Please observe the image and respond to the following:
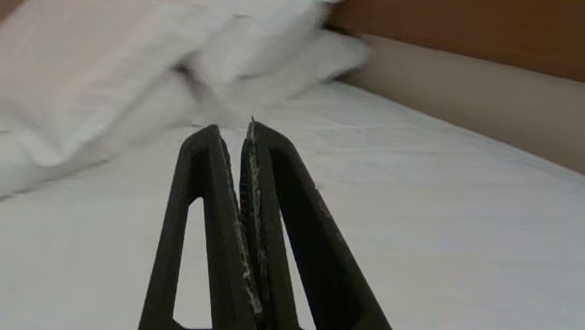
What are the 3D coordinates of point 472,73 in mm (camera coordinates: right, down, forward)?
(347, -180, 1300)

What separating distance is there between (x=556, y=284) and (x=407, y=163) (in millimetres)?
380

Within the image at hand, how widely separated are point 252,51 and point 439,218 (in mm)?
534

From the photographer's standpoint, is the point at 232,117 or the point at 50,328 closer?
the point at 50,328

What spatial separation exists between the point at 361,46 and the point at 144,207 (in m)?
0.722

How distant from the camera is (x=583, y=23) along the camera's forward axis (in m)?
1.094

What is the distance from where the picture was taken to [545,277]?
881 millimetres

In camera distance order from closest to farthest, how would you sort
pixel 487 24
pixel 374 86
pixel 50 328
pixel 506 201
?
pixel 50 328
pixel 506 201
pixel 487 24
pixel 374 86

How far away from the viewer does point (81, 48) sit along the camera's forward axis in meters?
1.290

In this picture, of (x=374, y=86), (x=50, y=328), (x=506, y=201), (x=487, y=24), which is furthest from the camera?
(x=374, y=86)

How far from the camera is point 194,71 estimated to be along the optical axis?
1.351 m

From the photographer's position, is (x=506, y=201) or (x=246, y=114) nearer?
(x=506, y=201)

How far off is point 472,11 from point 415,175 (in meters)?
0.349

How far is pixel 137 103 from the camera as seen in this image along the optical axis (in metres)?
1.277

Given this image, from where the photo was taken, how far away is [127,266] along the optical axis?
3.125 feet

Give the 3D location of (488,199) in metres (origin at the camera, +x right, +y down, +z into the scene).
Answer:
(0.309, 0.056, 1.065)

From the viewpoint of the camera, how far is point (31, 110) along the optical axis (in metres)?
1.200

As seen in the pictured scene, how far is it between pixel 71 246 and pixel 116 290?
16.2 cm

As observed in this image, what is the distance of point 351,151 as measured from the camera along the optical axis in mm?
1230

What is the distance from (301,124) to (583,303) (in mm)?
673

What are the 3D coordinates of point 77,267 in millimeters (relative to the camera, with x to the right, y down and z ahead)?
(-349, 167, 959)

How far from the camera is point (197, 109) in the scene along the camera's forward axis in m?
1.386
